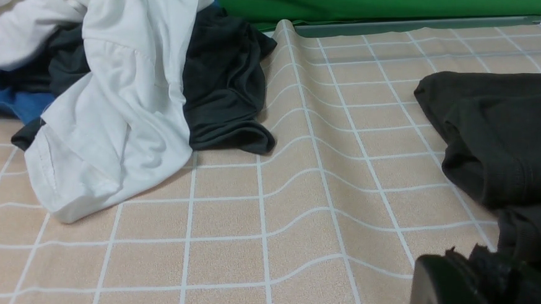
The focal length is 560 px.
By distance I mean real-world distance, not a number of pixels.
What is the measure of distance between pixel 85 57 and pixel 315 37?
24.7 centimetres

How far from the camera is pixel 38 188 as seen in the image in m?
0.39

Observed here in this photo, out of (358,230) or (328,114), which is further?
(328,114)

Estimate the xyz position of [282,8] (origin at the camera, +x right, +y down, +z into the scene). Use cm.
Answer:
(1.3, -16.1, 63.1)

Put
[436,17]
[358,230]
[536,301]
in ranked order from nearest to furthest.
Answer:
[536,301], [358,230], [436,17]

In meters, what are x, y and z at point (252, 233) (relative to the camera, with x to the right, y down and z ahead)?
(-0.012, 0.052, 0.354)

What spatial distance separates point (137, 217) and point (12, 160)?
13.4 cm

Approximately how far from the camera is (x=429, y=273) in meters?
0.10

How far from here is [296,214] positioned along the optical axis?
1.164ft

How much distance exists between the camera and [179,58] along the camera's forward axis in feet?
1.53

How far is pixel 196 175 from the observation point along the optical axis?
0.41 m

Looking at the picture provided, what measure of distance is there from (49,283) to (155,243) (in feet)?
0.21

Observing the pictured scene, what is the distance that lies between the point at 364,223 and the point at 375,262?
3.3cm

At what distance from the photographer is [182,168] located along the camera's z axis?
41.5 centimetres

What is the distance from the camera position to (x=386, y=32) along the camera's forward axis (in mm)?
615

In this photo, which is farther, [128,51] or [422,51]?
[422,51]

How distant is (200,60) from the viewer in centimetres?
49.1

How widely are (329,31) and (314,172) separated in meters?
0.29

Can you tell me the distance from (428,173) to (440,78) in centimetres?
12.2

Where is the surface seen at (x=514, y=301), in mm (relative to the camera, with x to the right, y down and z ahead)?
(42, 26, 99)

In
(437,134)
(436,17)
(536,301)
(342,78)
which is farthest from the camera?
(436,17)

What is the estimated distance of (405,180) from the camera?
0.40m
